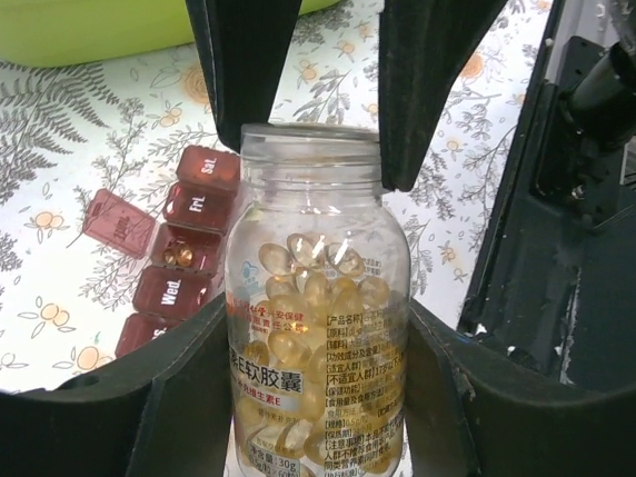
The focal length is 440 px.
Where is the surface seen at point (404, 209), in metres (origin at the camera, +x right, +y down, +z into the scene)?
(0.063, -0.021, 0.317)

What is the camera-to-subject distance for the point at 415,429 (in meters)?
0.11

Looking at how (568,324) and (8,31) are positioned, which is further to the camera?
(568,324)

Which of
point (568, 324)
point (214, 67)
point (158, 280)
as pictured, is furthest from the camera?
point (568, 324)

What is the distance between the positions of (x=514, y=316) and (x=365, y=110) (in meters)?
0.19

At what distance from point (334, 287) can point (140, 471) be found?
0.05m

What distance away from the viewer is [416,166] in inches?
3.81

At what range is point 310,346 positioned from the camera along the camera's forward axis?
0.10 m

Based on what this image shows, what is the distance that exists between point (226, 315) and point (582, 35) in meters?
0.48

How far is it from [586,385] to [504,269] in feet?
0.30

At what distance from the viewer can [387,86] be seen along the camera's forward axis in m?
0.09

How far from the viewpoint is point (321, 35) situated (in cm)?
37.5

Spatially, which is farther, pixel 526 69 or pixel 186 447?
pixel 526 69

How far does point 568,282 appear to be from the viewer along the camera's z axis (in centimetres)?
31.4

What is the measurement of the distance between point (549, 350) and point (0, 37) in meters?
0.41

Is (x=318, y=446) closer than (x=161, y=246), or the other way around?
(x=318, y=446)

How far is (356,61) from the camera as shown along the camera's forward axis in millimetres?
369

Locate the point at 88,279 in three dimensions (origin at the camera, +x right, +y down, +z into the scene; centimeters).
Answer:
(-13.9, 2.5, 26.3)

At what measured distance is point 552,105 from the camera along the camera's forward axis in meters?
0.38

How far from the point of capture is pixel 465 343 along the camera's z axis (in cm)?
9.7

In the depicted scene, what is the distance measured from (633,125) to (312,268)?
36.2cm

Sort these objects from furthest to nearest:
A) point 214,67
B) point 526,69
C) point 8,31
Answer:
1. point 526,69
2. point 8,31
3. point 214,67

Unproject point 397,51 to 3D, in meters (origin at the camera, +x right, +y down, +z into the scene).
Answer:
(0.015, -0.035, 0.081)
